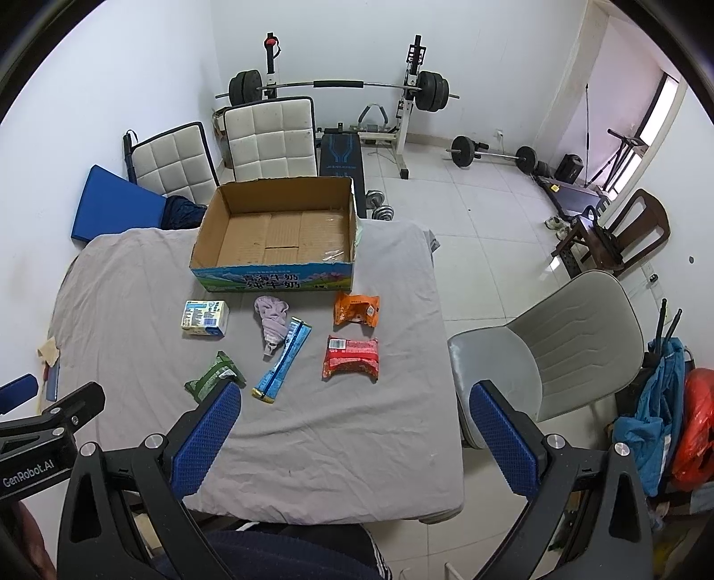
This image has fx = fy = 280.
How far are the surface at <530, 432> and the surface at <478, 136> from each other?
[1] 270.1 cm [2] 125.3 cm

[1] 270.1 cm

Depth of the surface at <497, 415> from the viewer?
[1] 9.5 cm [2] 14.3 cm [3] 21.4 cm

[1] 9.5 cm

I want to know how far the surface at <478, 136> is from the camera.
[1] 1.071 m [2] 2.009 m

[2] 2.009 m

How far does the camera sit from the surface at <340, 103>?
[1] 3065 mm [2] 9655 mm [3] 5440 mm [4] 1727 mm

[4] 1727 mm

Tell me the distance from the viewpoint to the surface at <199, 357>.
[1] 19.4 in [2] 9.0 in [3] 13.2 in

[1] 19.4 in

